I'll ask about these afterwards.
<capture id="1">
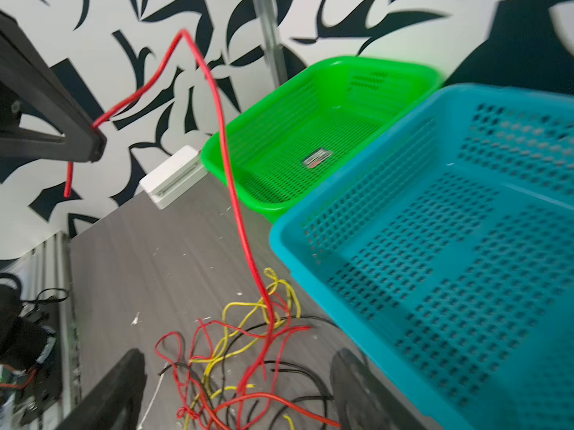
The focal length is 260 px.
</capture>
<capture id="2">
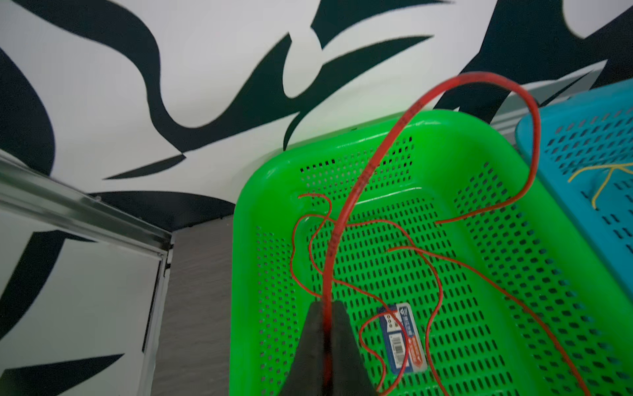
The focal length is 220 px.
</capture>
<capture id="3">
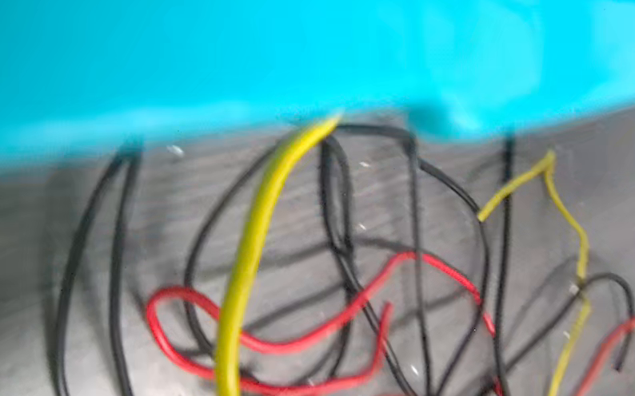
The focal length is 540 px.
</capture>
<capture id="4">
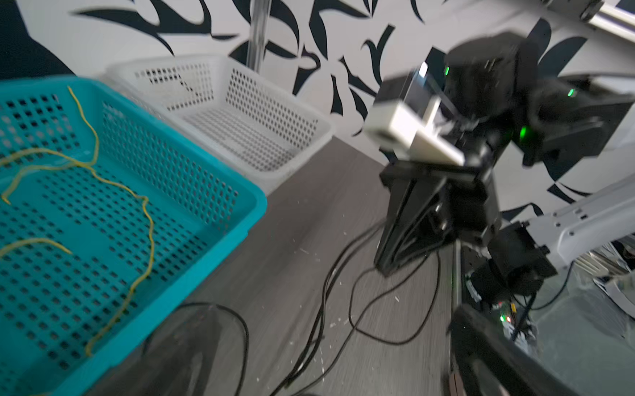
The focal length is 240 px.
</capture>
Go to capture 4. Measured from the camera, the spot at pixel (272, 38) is 0.72 metres away.
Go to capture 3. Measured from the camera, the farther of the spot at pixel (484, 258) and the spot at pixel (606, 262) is the spot at pixel (606, 262).
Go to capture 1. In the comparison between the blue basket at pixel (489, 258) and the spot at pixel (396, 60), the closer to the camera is the blue basket at pixel (489, 258).
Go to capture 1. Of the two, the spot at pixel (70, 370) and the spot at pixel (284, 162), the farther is the spot at pixel (284, 162).
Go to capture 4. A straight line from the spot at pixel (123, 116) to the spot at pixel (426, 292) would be 0.56 metres long.
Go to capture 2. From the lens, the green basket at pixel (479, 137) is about 0.21 metres away.
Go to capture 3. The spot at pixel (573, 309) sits 0.28 metres from the camera.
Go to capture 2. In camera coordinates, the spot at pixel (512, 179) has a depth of 0.19 metres.
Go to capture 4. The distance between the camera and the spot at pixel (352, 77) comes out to 0.67 metres.
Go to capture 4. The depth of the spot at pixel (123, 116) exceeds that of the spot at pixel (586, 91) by 0.15 metres.
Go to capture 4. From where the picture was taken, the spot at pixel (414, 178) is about 0.21 metres away.
